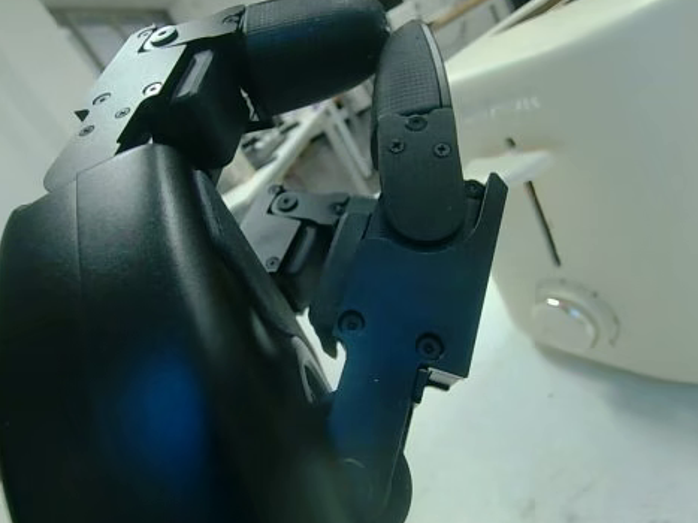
Operator: From where this photo was taken, how far away is the spot at 628,105? I need it in millimeters. A rough figure will do.
Robot: 134 mm
Operator: From where this photo was taken, how far away is the spot at 559,180? I need it in millimeters. A rough figure will do.
Robot: 162 mm
Operator: From where this photo was taken, how far away is the spot at 600,513? I need it in millimeters. A rough figure will do.
Robot: 165 mm
